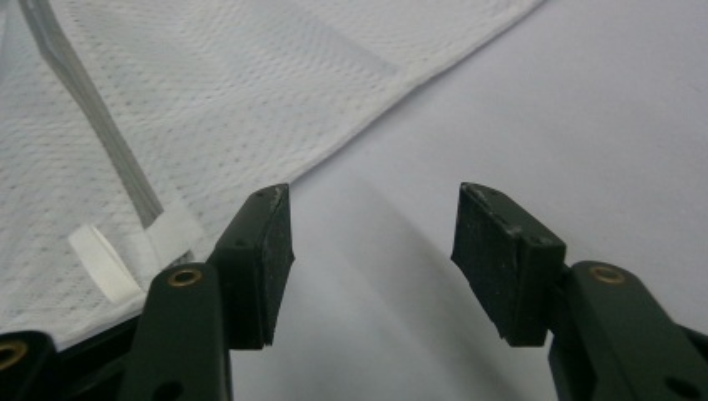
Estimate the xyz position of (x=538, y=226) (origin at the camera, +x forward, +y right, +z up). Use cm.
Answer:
(7.7, 4.0, -0.6)

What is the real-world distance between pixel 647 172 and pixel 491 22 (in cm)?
10.3

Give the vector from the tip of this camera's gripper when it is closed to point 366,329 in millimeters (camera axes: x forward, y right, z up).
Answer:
(11, -4, -38)

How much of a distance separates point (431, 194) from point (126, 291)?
129 mm

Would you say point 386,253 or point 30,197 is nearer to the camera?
point 386,253

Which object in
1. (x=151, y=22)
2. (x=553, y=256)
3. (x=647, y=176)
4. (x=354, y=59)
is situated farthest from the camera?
(x=151, y=22)

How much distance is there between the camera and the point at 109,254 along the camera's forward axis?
0.508 ft

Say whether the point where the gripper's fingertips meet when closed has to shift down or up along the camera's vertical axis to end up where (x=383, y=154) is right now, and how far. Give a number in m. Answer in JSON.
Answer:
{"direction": "up", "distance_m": 0.026}

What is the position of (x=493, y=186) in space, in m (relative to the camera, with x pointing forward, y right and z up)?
(0.139, 0.054, 0.005)

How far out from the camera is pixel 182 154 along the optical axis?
18.1 centimetres

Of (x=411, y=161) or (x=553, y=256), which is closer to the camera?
(x=553, y=256)

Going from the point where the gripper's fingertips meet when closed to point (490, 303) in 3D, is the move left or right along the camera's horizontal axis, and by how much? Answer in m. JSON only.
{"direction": "right", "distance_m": 0.024}

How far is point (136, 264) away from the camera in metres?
0.154

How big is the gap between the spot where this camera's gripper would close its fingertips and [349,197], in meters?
0.040

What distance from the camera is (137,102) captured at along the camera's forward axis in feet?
0.672

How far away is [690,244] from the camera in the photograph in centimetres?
11.6

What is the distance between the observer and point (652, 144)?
0.442 ft

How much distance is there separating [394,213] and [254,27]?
0.516 feet

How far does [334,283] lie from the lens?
0.134 meters

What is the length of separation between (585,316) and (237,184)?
14.1cm

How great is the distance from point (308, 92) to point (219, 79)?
58 millimetres

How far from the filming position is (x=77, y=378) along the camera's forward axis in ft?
0.197

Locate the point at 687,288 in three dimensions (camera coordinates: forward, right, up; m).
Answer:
(0.110, 0.102, -0.027)

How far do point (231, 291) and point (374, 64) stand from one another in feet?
0.487

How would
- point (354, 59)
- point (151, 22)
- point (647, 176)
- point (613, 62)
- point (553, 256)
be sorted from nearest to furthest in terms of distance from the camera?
point (553, 256) < point (647, 176) < point (613, 62) < point (354, 59) < point (151, 22)

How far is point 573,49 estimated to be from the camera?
0.541 feet

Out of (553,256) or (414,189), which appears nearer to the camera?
(553,256)
